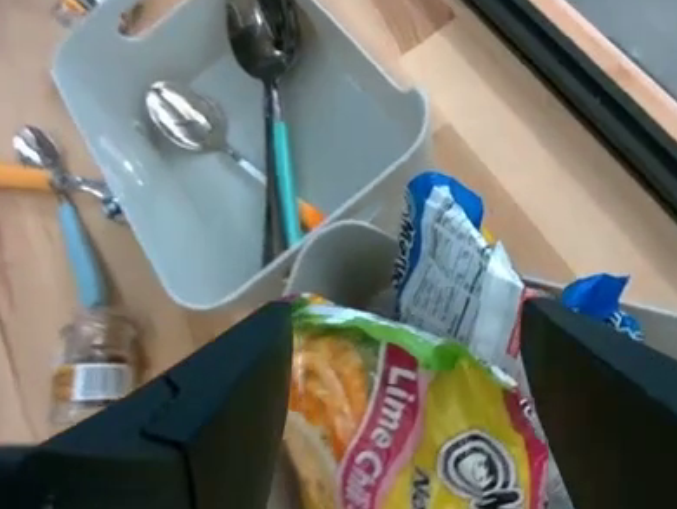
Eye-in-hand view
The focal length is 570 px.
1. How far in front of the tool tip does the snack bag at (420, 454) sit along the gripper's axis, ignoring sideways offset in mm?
41
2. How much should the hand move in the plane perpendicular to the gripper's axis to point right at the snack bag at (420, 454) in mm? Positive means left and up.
-6, -67
